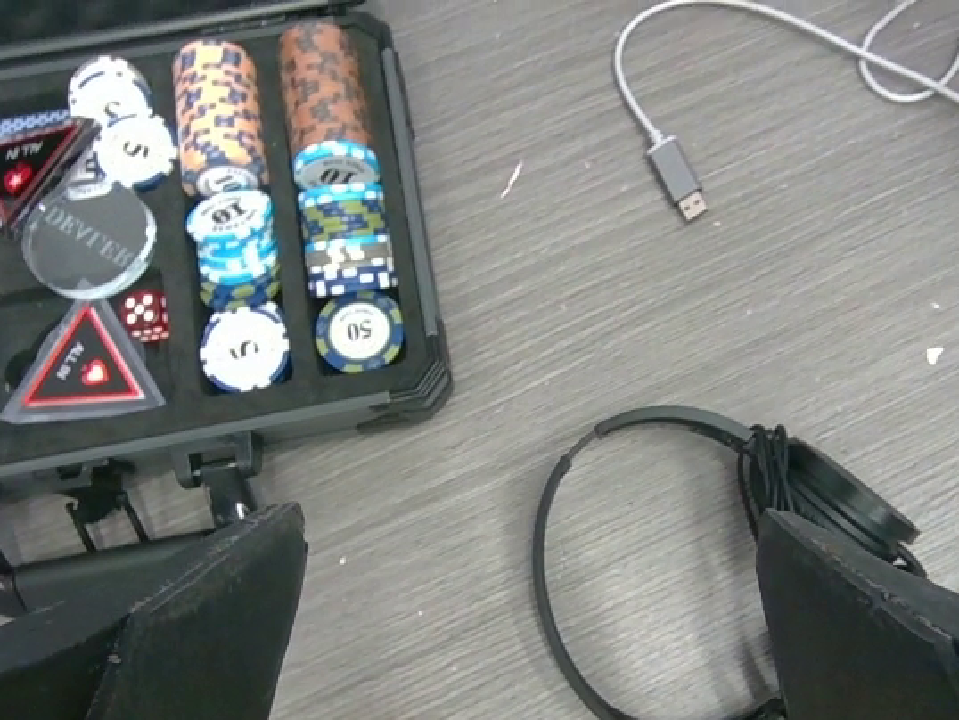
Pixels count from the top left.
Starting your eye at the USB plug at <671, 161> in the image and moving it to the black headphones at <822, 490>, does your gaze move right or left?
[A] right
[B] left
Answer:
A
Rotating the picture 90 degrees counterclockwise, which would sit farther right, the black headphones at <822, 490> or the USB plug at <671, 161>?
[A] the black headphones
[B] the USB plug
Answer:
A
Camera's view: is rightward or leftward the way to push the black headphones at <822, 490> so it ends up touching the USB plug at <671, 161>?
[A] rightward
[B] leftward
Answer:
B
